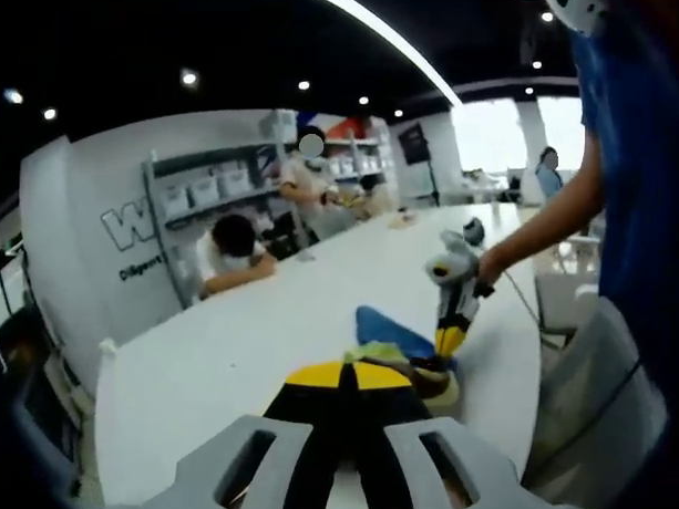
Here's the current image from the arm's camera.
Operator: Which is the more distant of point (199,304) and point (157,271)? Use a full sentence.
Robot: Of point (199,304) and point (157,271), the one sitting further away is point (157,271).
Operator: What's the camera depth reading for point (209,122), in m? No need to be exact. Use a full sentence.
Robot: The camera sees point (209,122) at a depth of 2.5 meters.
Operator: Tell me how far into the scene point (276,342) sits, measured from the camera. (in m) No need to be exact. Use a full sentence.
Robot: Looking through the camera, point (276,342) is about 0.6 meters away.
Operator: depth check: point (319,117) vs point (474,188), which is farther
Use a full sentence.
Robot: Between point (319,117) and point (474,188), the object deeper in the scene is point (319,117).
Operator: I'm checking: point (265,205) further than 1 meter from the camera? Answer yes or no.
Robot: Yes.
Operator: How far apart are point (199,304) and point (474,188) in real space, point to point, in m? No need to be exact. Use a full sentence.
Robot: The segment joining point (199,304) and point (474,188) has a length of 3.6 meters.
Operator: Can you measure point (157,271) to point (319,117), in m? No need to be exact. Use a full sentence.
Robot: From point (157,271) to point (319,117) it is 3.7 meters.
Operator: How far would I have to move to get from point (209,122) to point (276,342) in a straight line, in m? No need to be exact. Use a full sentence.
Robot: Measured in 3D, the distance from point (209,122) to point (276,342) is 3.2 meters.
